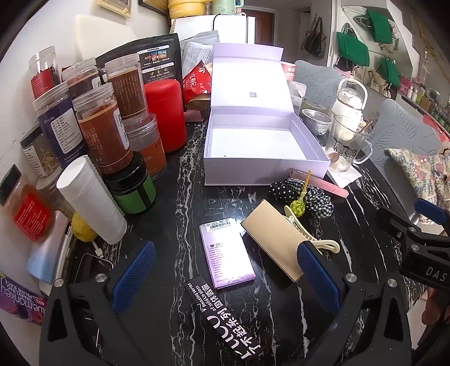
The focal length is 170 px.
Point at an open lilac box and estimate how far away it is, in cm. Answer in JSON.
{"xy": [261, 146], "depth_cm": 37.1}
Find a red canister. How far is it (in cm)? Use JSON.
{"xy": [166, 112], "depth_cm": 29.4}
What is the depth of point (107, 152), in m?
0.18
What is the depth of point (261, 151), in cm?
36.0
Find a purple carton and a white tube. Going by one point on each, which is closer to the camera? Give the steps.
Purple carton: pixel (226, 253), depth ≈ 19.8 cm
White tube: pixel (90, 200), depth ≈ 15.6 cm
Comparison: 15.6 < 19.8
Closer to the camera: white tube
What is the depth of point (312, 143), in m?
0.32
